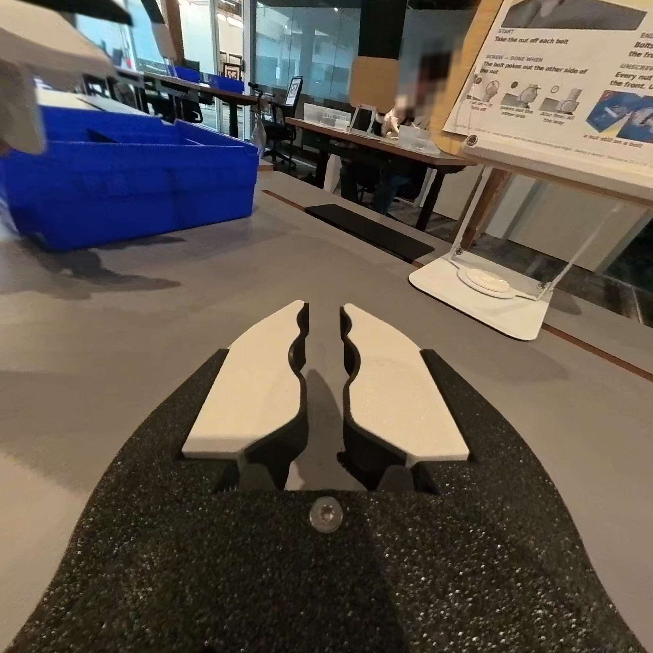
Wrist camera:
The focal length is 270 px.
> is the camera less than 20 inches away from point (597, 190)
Yes
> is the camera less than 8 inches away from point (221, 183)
No
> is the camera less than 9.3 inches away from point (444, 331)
No
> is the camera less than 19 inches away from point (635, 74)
Yes
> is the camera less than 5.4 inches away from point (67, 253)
No
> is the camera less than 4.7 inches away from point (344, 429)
Yes
